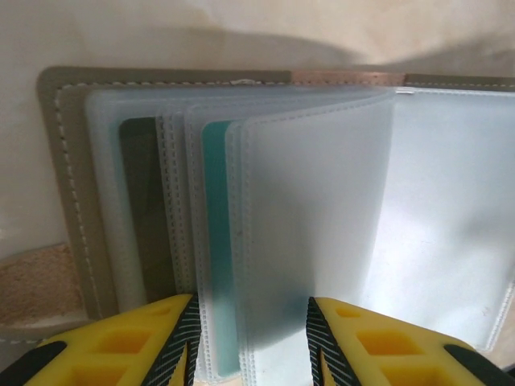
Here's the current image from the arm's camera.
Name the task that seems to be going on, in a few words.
Turning the pages of a card holder
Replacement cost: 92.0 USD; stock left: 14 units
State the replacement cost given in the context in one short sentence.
The replacement cost is 92.0 USD.
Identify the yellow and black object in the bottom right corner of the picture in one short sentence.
It is one of the gripper's fingers.
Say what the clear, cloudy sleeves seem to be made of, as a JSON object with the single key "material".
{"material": "plastic"}
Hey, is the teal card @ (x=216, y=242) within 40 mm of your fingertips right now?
Yes.
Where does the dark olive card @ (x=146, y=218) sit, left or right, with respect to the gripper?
left
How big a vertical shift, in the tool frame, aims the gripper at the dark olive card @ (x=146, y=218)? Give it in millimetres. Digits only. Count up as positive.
31
